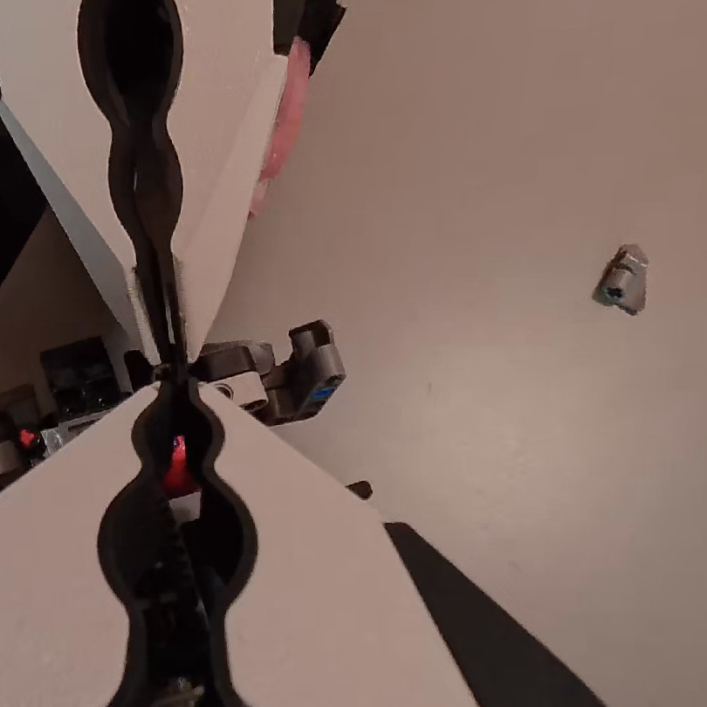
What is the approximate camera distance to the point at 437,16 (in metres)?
0.29

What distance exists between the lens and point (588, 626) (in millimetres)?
215

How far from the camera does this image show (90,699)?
0.06 metres

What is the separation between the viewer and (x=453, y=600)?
0.09m

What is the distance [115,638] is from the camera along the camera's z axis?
2.73 inches

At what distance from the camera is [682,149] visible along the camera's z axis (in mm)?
290

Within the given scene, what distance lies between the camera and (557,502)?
0.749 ft

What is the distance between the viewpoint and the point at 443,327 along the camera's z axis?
24.3 centimetres

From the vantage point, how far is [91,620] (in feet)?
0.23
